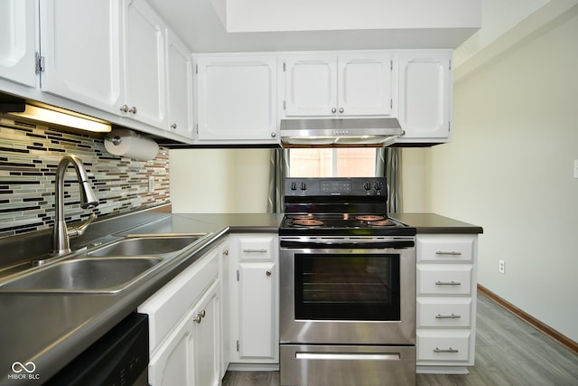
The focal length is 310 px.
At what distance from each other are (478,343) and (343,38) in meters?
2.34

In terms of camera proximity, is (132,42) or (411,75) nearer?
(132,42)

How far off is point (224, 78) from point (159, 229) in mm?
1124

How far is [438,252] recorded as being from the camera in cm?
187

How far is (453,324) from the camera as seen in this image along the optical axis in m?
1.87

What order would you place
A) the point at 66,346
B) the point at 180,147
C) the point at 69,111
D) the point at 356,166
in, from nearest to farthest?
1. the point at 66,346
2. the point at 69,111
3. the point at 180,147
4. the point at 356,166

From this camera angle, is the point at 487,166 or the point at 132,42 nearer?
the point at 132,42

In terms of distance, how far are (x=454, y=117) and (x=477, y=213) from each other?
3.90ft

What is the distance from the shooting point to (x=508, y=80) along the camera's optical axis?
111 inches

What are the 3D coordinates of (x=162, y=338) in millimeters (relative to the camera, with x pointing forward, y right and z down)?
(973, -396, 454)

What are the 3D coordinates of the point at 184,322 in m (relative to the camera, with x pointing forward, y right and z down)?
(1.16, -0.39, 0.48)

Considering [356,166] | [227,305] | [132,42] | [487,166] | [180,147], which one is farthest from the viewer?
[356,166]

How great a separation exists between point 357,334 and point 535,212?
1.88m

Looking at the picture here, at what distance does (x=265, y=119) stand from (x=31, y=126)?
4.32 feet

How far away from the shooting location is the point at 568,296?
2211 millimetres

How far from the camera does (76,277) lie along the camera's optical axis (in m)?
1.16

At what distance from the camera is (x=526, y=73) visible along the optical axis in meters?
2.63

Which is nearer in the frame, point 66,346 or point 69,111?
point 66,346

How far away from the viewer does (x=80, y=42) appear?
1023 millimetres

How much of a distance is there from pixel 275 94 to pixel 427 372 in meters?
2.06

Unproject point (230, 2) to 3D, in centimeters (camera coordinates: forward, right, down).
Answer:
(192, -36, -118)

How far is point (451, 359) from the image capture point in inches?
74.2

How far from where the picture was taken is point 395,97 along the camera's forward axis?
2145 mm
